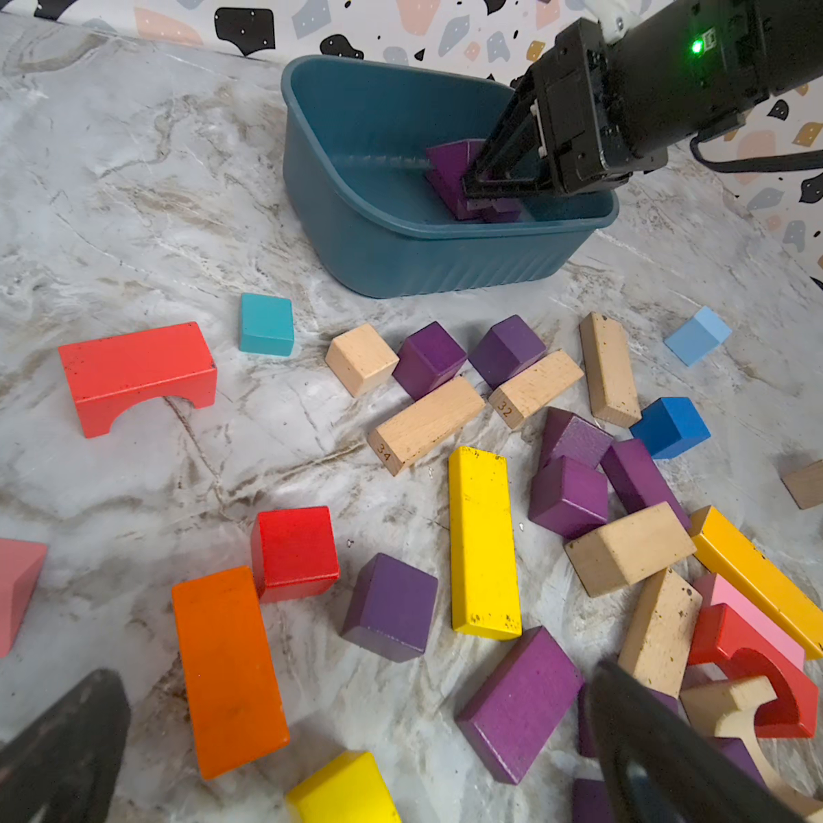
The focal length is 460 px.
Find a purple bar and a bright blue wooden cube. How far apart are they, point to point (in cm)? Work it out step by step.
Purple bar: at (518, 707), depth ≈ 19.6 cm
Bright blue wooden cube: at (669, 426), depth ≈ 29.8 cm
Gap in the image plane ≈ 17.2 cm
Depth gap = 29.8 - 19.6 = 10.2 cm
Distance = sqrt(gap in the image plane^2 + depth gap^2) = sqrt(17.2^2 + 10.2^2) = 20.0 cm
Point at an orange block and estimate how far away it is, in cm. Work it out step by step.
Location: (235, 704)
Opposite edges: (185, 682), (272, 662)
Apparent size = sqrt((272 - 185)^2 + (682 - 662)^2) = 89 px
Physical size ≈ 2.9 cm
Distance = focal length * physical size / apparent size = 460 * 2.9 / 89 = 15.0 cm
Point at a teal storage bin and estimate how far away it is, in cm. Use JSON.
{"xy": [367, 112], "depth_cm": 35.2}
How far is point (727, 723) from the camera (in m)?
0.217
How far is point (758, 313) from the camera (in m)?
0.471
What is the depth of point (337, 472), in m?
0.235
